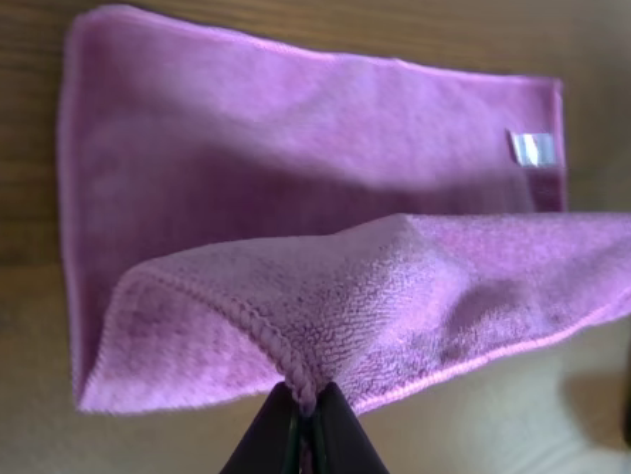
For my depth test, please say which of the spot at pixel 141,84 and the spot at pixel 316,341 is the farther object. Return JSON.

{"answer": "spot at pixel 141,84"}

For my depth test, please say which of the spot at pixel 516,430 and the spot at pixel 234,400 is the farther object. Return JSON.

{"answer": "spot at pixel 516,430"}

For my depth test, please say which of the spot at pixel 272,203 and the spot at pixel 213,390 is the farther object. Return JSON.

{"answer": "spot at pixel 272,203"}

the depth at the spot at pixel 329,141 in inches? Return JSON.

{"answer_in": 9.1}

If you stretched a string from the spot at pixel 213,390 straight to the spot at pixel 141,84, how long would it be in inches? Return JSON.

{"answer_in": 4.9}

